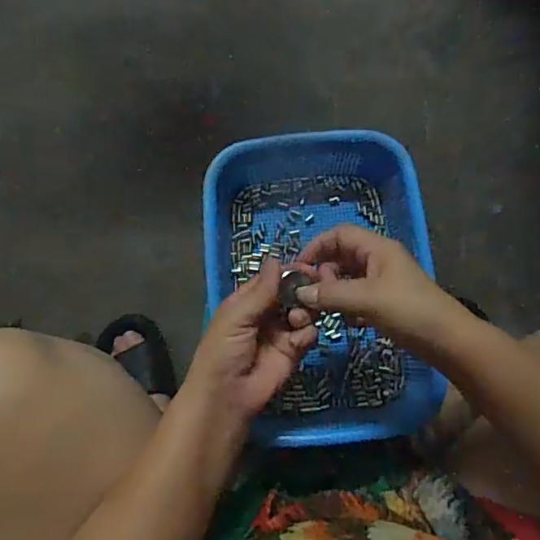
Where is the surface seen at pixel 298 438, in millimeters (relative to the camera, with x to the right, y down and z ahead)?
(28, 166, 489)

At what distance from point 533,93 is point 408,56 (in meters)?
0.226

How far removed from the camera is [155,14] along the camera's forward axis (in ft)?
2.993

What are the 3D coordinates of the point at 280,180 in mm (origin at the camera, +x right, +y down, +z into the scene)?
(12, -98, 543)

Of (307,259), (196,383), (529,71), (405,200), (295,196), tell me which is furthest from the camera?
(529,71)

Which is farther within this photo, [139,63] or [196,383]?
[139,63]

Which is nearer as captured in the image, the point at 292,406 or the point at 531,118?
the point at 292,406

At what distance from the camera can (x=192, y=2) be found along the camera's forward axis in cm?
91.9

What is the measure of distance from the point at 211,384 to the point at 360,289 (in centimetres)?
12.7

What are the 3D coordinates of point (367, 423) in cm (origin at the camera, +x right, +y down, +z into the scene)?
(9.8, 15.3, 49.4)

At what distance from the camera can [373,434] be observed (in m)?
0.487

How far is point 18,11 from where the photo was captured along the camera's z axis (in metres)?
0.876

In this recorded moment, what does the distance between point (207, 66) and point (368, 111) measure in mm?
324

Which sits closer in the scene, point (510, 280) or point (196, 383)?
point (196, 383)

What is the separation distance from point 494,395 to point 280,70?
792mm

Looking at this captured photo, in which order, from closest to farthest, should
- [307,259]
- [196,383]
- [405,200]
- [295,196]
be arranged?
[196,383] < [307,259] < [405,200] < [295,196]

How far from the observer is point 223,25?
0.942m

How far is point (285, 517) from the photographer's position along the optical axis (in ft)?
1.453

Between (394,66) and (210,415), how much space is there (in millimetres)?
762

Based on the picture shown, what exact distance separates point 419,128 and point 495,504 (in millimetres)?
658

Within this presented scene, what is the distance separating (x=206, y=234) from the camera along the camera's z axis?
467mm

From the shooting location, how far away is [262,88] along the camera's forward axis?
0.977m

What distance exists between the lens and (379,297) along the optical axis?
35.5 centimetres
